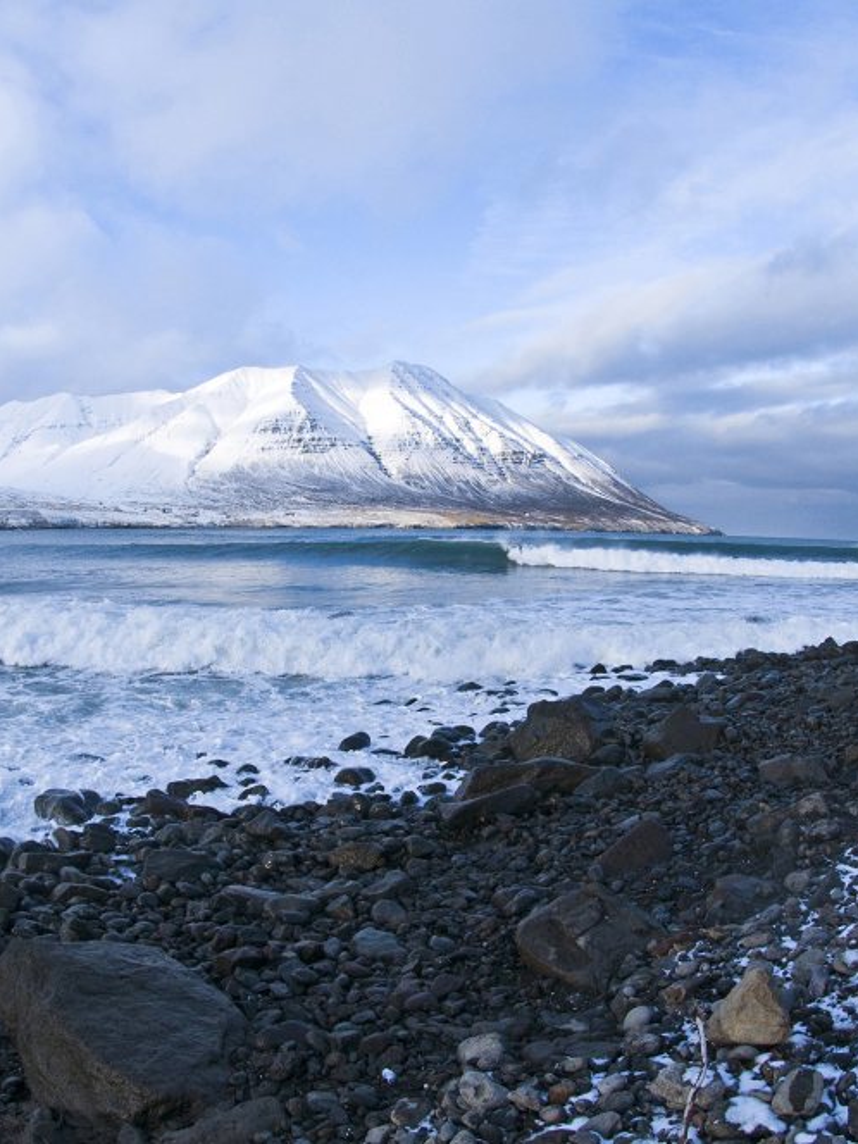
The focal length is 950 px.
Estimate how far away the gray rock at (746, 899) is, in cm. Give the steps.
Endpoints: (706, 899), (777, 899)
Actual span ≈ 36.9 cm
Span in the image = 777 - 706 = 71 px
Distance from the camera = focal length · actual span / span in the image = 950 · 36.9 / 71 = 493.7 cm
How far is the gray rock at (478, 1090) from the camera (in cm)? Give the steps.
Endpoints: (456, 1092), (508, 1092)
Actual span ≈ 21.0 cm
Span in the image = 508 - 456 = 52 px
Distance from the camera = focal length · actual span / span in the image = 950 · 21.0 / 52 = 383.7 cm
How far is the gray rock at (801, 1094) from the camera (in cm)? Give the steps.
Endpoints: (772, 1095), (824, 1095)
Actual span ≈ 18.3 cm
Span in the image = 824 - 772 = 52 px
Distance from the camera = focal length · actual span / span in the image = 950 · 18.3 / 52 = 334.3 cm
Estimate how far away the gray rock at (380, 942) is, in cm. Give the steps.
Endpoints: (351, 942), (404, 948)
Actual span ≈ 30.0 cm
Span in the image = √((404 - 351)² + (948 - 942)²) = 53 px
Distance from the camera = focal length · actual span / span in the image = 950 · 30.0 / 53 = 537.7 cm
